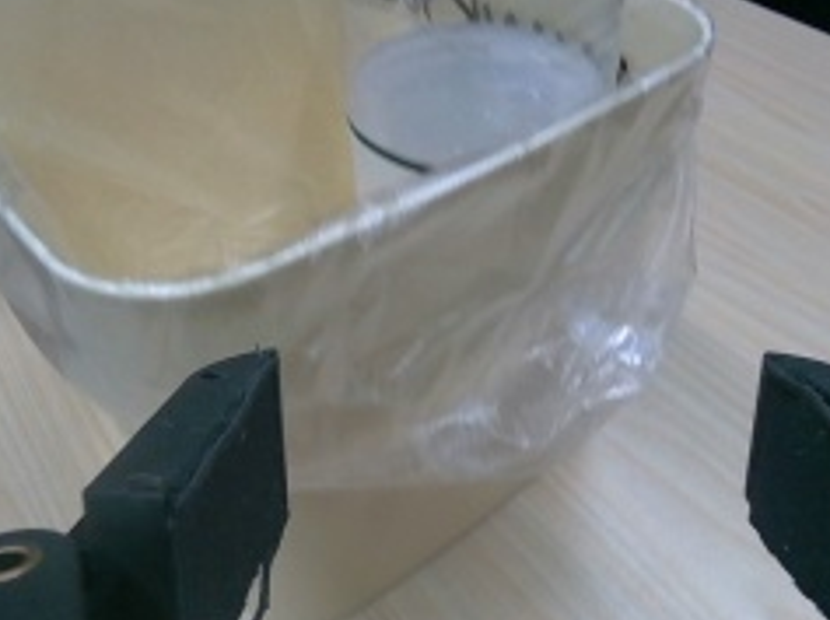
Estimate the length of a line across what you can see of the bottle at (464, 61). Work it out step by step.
True size ≈ 5.6 cm
Edge pixels: (348, 61), (618, 61)
Size in pixels = 618 − 348 = 270 px
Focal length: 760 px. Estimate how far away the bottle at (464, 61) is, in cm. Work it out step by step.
Depth = focal length × true size / size in pixels = 760 × 5.6 / 270 = 15.8 cm
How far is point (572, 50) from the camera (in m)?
0.149
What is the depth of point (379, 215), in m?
0.125
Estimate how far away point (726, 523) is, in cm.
24.9
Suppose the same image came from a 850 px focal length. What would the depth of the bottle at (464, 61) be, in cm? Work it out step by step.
Depth = focal length × true size / size in pixels = 850 × 5.6 / 270 = 17.6 cm
